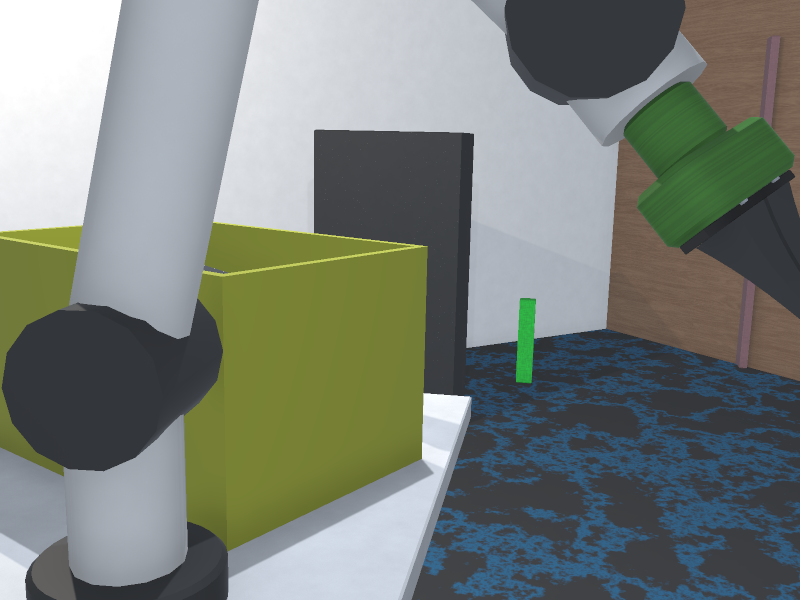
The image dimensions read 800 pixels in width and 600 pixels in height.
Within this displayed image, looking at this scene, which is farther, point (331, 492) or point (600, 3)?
point (331, 492)

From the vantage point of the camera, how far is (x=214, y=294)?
63.7 cm

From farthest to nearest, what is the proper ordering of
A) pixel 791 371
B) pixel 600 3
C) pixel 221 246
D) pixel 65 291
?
pixel 791 371 → pixel 221 246 → pixel 65 291 → pixel 600 3

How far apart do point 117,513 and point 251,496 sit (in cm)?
15.7

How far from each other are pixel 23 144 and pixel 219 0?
9.130 feet

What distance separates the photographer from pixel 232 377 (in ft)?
2.13

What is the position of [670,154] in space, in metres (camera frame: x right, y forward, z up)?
(0.161, 0.505, 0.087)

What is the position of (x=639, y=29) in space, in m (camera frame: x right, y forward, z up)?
(0.137, 0.485, 0.154)

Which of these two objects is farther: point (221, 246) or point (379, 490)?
point (221, 246)

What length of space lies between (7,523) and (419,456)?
1.259ft

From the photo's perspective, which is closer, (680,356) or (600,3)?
(600,3)

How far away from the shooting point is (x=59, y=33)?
2961 mm

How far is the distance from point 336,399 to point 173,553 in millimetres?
222

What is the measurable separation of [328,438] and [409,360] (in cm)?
12.7

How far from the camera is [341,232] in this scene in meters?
2.94

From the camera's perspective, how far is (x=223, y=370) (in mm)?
643

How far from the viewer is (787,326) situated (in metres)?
3.73

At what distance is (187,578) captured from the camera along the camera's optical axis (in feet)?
1.84

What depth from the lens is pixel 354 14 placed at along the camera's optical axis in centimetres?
354.4

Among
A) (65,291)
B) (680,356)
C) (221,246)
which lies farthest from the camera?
(680,356)

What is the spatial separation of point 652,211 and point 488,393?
9.717ft

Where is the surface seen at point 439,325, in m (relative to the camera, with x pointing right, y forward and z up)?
(0.137, 2.935, -0.088)

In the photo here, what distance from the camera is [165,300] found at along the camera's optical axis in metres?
0.52
